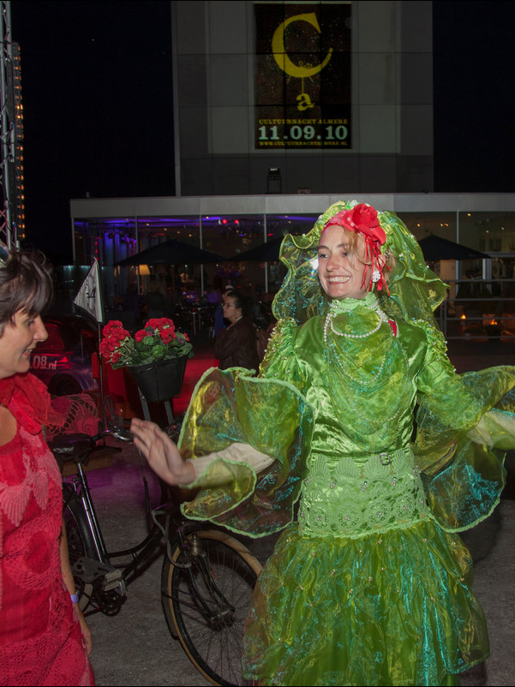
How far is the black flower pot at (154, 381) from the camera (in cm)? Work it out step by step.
Opposite edges: (128, 370), (188, 358)
Physical span ≈ 33.9 cm
Span in pixels = sqrt((188 - 128)^2 + (370 - 358)^2) = 61 px
Focal length ≈ 740 px
Distance = focal length * physical span / span in pixels = 740 * 33.9 / 61 = 411.2 cm
